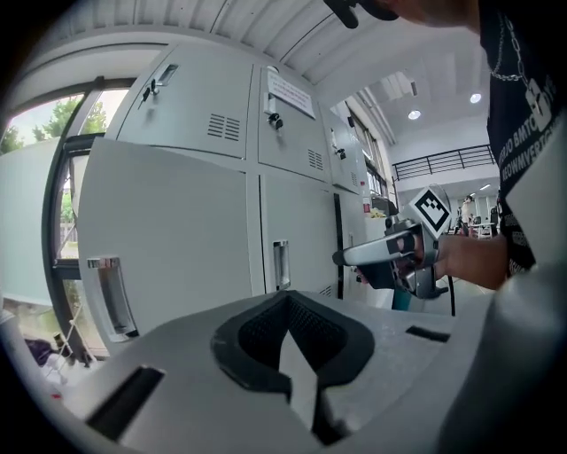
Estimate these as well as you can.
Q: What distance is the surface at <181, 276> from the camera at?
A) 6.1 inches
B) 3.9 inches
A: A
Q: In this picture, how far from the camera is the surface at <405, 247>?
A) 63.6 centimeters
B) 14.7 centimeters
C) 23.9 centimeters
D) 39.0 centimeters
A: B
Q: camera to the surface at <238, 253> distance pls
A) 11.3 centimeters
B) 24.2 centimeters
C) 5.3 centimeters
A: B
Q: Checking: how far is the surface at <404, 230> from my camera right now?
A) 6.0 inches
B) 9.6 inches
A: A
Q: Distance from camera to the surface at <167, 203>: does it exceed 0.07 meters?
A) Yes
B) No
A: A
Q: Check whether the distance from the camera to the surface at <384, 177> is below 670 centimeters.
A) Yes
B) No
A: A
